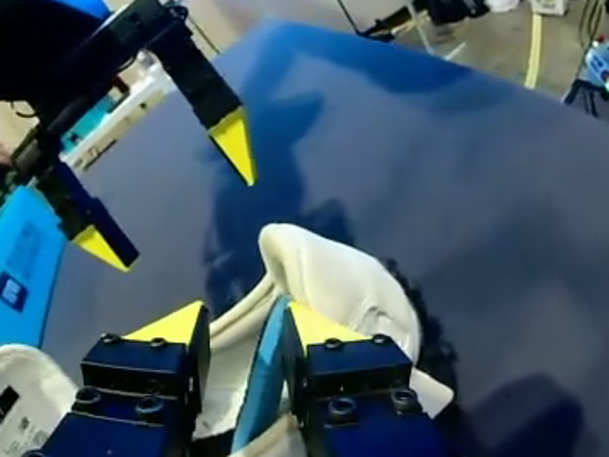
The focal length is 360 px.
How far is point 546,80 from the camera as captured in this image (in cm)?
117.4

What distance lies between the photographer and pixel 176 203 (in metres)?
0.452

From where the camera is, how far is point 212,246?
0.355 m

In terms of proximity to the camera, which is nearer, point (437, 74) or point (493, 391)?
point (493, 391)

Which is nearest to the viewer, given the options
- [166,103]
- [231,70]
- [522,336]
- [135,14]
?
[135,14]

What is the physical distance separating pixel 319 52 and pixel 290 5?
65.64 inches

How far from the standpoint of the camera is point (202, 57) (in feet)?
0.515

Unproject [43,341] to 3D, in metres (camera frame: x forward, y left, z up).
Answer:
(0.411, 0.367, -0.187)

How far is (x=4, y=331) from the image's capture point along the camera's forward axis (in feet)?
1.174

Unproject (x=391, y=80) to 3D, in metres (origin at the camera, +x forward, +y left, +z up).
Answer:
(0.368, -0.101, 0.158)

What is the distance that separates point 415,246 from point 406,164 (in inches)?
3.14

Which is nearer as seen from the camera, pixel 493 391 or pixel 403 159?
pixel 493 391

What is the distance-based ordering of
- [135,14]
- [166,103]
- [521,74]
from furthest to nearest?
[521,74] > [166,103] > [135,14]

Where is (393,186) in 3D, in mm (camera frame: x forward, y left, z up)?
(281, -71, 31)

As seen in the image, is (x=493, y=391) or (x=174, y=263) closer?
(x=493, y=391)

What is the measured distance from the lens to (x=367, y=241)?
0.263 meters

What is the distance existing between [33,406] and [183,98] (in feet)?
2.547

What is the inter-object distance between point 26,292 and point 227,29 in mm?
1900

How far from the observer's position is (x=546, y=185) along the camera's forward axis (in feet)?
0.667

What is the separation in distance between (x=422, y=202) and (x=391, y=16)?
2.266m

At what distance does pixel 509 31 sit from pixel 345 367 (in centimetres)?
202.8

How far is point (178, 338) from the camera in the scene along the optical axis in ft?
0.290

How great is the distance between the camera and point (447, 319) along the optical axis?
197mm
